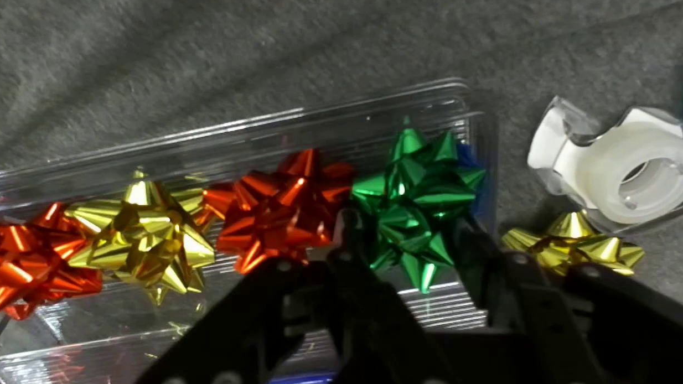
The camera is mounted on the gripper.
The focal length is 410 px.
(1) Could you estimate how much farther the tape roll near [637, 170] is from the camera than the green ribbon near [420, 182]?
Solution: 3.5 cm.
(2) Which is nearer in depth, the point at [434, 257] or the point at [204, 169]?
Solution: The point at [434, 257].
(3) What depth does the camera see the point at [67, 290] at?
Solution: Around 18.4 cm.
(4) how far away is the point at [55, 213] from the camera in this shot
Solution: The depth is 18.1 cm.
(5) 7.8 cm — is the point at [484, 136] closer than that to the camera? True or false?
Solution: false
(6) what depth is the point at [114, 144] at
Solution: Somewhere near 18.1 cm.
(7) If you measured straight from the point at [114, 144] to the point at [55, 213] with a ruler, what would you get?
Solution: Approximately 4.1 cm.
(8) Check whether the distance from the camera to the point at [157, 75] is below 33 cm. True or false?
Solution: true
